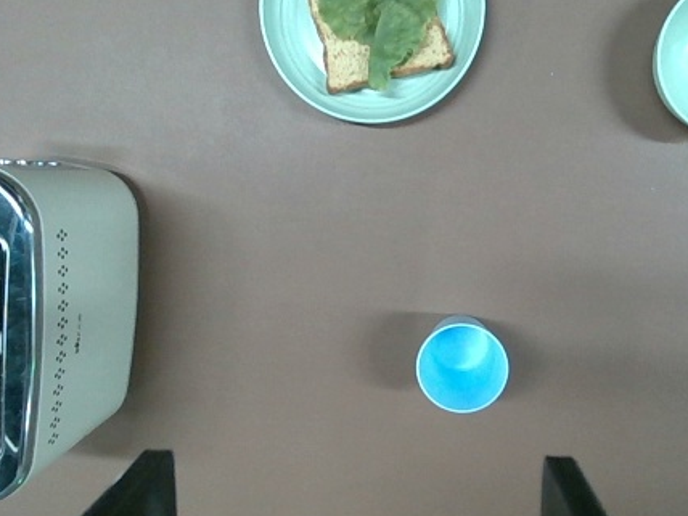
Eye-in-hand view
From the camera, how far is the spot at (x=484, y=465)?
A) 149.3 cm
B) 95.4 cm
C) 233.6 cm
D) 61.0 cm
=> D
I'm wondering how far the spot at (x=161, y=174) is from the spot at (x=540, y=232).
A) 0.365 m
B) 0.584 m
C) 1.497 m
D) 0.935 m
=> A
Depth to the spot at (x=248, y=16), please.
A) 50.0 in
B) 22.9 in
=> B
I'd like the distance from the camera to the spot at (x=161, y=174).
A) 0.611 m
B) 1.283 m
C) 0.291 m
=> A
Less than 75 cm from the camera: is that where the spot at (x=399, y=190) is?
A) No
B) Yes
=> B
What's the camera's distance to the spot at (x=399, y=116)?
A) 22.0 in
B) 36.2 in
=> A
